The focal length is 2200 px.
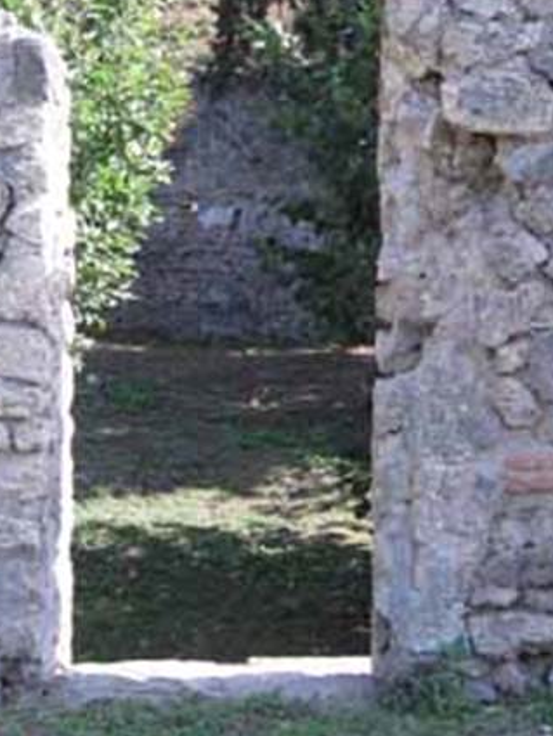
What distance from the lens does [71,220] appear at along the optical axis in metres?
6.39

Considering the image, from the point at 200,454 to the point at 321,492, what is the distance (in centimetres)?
110

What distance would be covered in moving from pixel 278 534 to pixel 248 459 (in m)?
1.45

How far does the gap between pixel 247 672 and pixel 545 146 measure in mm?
1728

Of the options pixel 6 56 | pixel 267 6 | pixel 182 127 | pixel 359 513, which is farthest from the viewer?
pixel 182 127

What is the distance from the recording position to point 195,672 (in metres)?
6.35

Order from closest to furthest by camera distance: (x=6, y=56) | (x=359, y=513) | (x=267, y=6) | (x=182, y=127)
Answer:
(x=6, y=56), (x=359, y=513), (x=267, y=6), (x=182, y=127)

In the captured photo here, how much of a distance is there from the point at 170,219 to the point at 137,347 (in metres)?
1.14

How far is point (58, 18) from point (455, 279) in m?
2.42

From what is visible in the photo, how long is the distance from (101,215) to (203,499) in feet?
10.7

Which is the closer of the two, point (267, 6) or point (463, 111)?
point (463, 111)

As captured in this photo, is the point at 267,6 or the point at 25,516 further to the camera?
the point at 267,6

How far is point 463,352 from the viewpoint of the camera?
6113mm

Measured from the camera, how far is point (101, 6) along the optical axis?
8096mm

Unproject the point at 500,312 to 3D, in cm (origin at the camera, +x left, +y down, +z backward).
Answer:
(-61, -15, -607)

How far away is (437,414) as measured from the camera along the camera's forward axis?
20.0 feet

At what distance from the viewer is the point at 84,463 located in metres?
11.8

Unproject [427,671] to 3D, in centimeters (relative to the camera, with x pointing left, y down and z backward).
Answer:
(-42, 84, -612)

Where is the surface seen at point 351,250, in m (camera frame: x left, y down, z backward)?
(-0.29, -0.46, -8.55)

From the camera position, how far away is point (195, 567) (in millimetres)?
9991

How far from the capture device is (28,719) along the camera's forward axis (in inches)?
236

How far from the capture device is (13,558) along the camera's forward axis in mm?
6041

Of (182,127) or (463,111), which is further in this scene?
(182,127)
